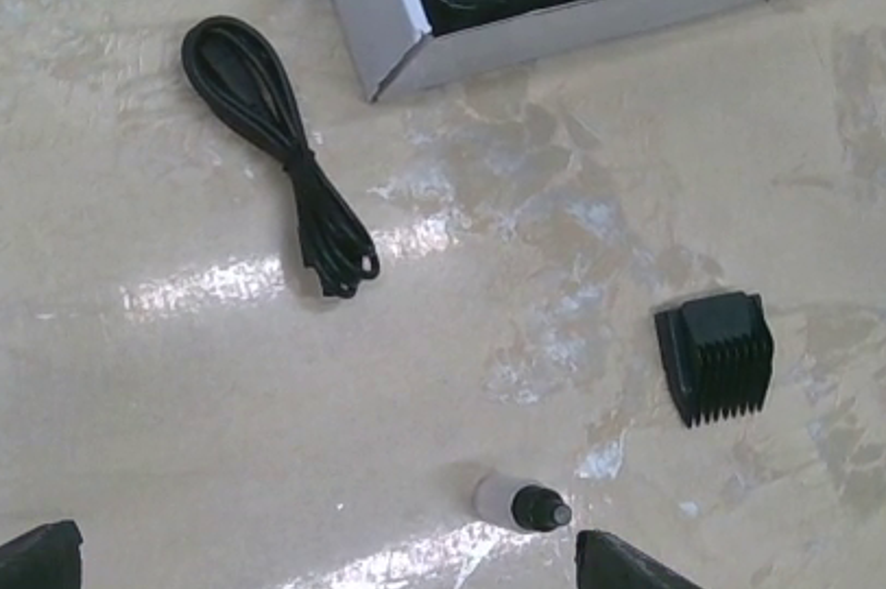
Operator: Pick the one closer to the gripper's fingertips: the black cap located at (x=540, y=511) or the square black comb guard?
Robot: the black cap
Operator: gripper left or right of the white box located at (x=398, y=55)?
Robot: left
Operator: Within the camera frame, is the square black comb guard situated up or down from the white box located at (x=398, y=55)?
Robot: down
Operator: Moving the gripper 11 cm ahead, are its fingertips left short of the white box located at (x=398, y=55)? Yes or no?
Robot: yes
